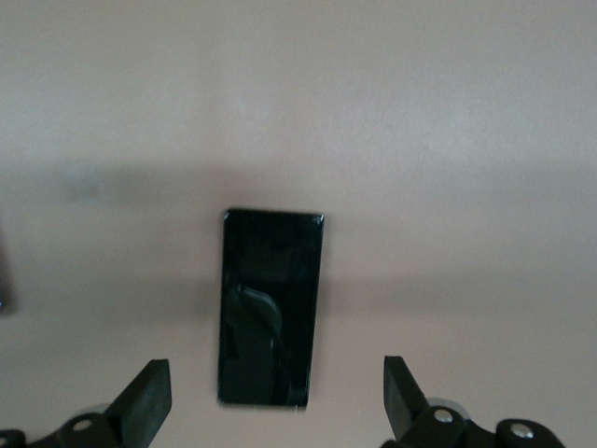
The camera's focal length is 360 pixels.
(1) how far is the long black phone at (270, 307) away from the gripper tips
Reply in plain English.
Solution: The gap between the jaw tips and the long black phone at (270, 307) is about 108 mm.
